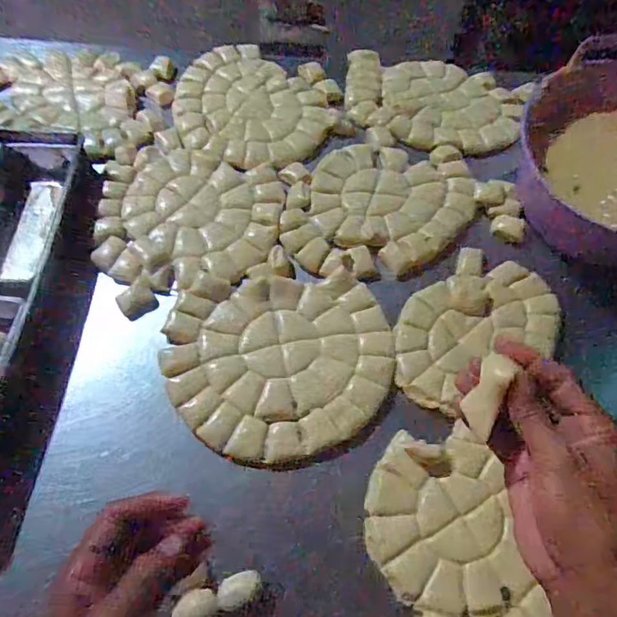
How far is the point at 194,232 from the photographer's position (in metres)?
0.630

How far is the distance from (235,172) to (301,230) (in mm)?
126

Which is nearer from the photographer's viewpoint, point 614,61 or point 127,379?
point 127,379

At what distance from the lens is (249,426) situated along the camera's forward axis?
1.729 feet

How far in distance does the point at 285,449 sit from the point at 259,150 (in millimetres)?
399

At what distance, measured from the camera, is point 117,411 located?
527mm

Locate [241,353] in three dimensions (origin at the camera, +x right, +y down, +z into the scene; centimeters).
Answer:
(-7.4, 5.0, 56.3)

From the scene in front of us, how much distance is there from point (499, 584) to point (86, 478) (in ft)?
1.315

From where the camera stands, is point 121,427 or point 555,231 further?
point 555,231

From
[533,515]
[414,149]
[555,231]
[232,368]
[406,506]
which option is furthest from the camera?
[414,149]

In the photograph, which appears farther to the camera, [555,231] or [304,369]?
[555,231]

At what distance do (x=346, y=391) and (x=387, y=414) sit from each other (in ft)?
0.163

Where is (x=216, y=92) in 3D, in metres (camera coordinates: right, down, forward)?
(-0.132, -0.312, 0.737)

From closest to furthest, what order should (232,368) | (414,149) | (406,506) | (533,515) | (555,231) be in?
(533,515) → (406,506) → (232,368) → (555,231) → (414,149)

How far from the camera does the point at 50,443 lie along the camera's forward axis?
0.512 m

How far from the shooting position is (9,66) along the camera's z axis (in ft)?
2.450

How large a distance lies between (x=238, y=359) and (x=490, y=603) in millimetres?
335

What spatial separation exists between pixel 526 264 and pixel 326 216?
25.6 cm

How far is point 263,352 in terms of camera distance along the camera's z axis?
56.5 cm

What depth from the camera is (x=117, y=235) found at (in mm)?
615

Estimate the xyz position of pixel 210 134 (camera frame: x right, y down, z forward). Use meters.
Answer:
(-0.135, -0.239, 0.701)

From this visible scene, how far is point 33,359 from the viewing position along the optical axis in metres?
0.527

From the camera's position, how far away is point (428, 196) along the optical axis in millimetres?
669
